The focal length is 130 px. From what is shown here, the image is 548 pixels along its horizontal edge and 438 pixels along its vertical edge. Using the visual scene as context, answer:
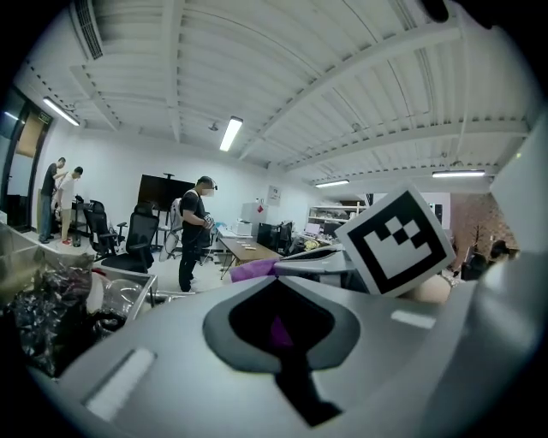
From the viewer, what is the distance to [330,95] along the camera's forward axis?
5.033ft

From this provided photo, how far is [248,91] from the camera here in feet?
5.49

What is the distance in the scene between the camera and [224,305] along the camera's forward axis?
0.207 feet

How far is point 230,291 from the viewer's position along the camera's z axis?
0.260 feet

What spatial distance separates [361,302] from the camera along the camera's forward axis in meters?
0.06

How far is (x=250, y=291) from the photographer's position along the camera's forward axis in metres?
0.08

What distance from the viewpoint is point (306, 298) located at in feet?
0.24

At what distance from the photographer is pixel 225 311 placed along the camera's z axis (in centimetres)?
5.8
